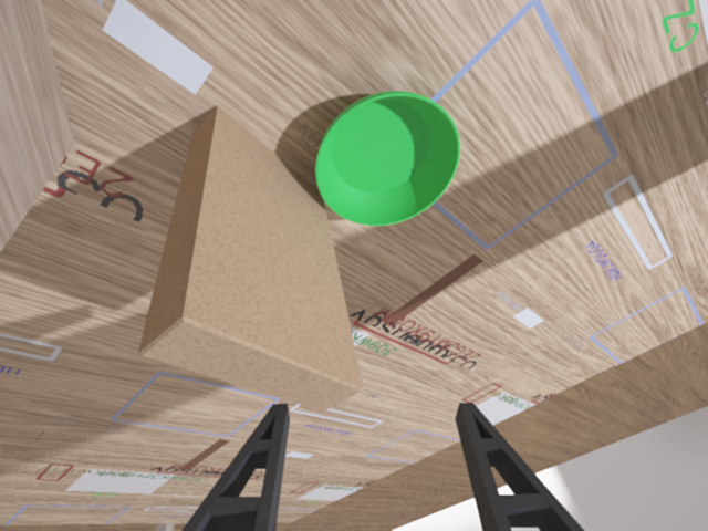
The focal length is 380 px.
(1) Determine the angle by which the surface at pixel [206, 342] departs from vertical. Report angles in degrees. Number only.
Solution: 90
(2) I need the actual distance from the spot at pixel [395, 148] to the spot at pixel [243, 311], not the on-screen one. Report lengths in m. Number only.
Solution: 0.130
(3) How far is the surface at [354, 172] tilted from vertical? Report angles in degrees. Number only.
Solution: 90
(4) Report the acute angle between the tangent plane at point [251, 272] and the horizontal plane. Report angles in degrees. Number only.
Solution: 90
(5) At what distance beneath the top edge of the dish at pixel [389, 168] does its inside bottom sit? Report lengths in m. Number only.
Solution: 0.018
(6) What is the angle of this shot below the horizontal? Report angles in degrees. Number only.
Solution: 43
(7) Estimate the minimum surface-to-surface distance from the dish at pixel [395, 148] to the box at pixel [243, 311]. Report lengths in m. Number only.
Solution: 0.004
